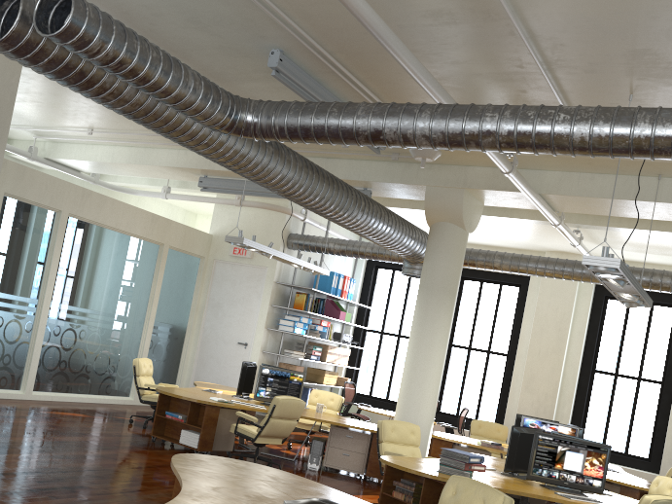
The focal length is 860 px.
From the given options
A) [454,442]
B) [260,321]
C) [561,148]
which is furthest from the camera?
[260,321]

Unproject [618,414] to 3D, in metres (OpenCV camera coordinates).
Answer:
(7.19, 4.29, 24.60)

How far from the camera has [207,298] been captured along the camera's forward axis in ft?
55.9

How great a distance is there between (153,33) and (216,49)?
655mm

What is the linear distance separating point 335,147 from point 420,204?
331 cm

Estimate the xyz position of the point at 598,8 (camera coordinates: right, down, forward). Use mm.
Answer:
(1797, -1715, 6715)

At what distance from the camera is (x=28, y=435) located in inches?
381

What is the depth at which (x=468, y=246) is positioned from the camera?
19095 millimetres

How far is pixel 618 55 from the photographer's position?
757cm

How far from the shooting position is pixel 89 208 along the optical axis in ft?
44.9

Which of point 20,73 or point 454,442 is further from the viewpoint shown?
point 454,442

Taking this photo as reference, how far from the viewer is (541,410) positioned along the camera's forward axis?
17.8 m

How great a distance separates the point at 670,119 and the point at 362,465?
746 cm

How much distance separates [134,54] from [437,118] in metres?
2.33

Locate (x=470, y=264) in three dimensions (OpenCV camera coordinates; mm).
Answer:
(2103, 206, 14795)

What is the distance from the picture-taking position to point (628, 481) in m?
12.9

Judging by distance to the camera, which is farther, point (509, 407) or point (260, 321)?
point (509, 407)

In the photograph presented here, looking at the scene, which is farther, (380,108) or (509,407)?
(509,407)

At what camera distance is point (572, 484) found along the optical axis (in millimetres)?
9555

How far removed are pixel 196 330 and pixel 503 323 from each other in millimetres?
10906

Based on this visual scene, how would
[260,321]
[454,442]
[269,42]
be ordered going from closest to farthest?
[269,42]
[454,442]
[260,321]

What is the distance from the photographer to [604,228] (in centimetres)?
1412

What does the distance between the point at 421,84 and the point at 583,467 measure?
453cm
